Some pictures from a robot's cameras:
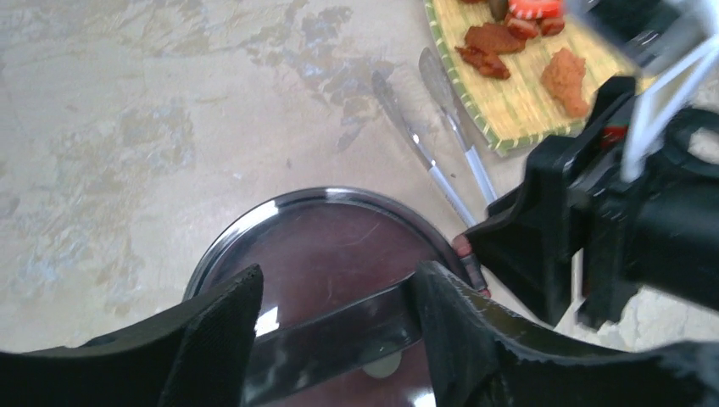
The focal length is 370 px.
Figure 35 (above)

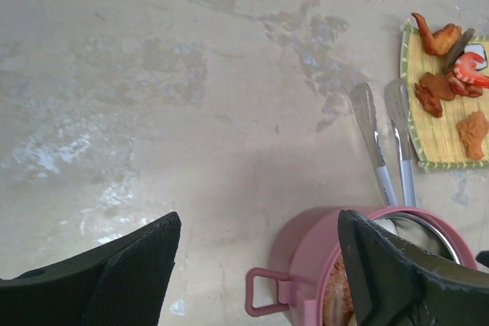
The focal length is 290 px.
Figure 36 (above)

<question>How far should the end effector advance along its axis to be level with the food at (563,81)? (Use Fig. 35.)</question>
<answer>Roughly 26 cm.</answer>
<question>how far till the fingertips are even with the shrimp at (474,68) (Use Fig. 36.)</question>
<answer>32 cm in the pointing direction.</answer>
